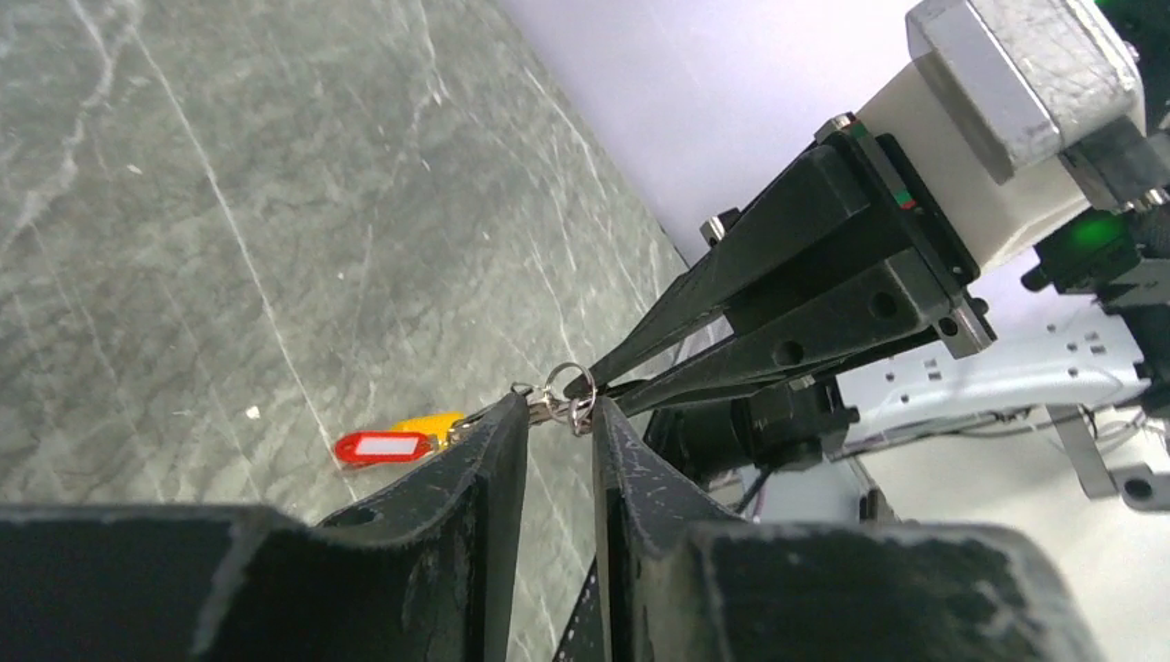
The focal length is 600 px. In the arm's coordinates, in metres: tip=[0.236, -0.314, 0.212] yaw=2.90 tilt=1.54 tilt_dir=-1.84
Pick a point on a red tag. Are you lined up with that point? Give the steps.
Red tag: pixel (363, 447)
Going straight down, the gripper lands at: (253, 558)
Offset right in the image ≈ 0.030 m
Offset up in the image ≈ 0.059 m
Image right, in the arm's axes = (cos(yaw), sin(yaw)) = (cos(2.90), sin(2.90)) = (-0.971, 0.239)
Image up, in the arm's axes = (-sin(yaw), cos(yaw)) = (-0.239, -0.971)
Move = offset right × image right + offset up × image up = 0.030 × (-0.971, 0.239) + 0.059 × (-0.239, -0.971) = (-0.043, -0.050) m
New position = tip + move = (0.236, -0.314) + (-0.043, -0.050) = (0.193, -0.364) m
Distance to move = √((-0.043)² + (-0.050)²) = 0.066 m
Lined up (within 0.02 m)? 0.066 ≥ 0.02, so no
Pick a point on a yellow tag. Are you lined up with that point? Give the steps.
Yellow tag: pixel (432, 426)
Going straight down, the gripper lands at: (253, 558)
Offset right in the image ≈ 0.063 m
Offset up in the image ≈ 0.082 m
Image right, in the arm's axes = (cos(yaw), sin(yaw)) = (cos(2.90), sin(2.90)) = (-0.971, 0.239)
Image up, in the arm's axes = (-sin(yaw), cos(yaw)) = (-0.239, -0.971)
Move = offset right × image right + offset up × image up = 0.063 × (-0.971, 0.239) + 0.082 × (-0.239, -0.971) = (-0.081, -0.065) m
New position = tip + move = (0.236, -0.314) + (-0.081, -0.065) = (0.155, -0.379) m
Distance to move = √((-0.081)² + (-0.065)²) = 0.104 m
Lined up (within 0.02 m)? 0.104 ≥ 0.02, so no
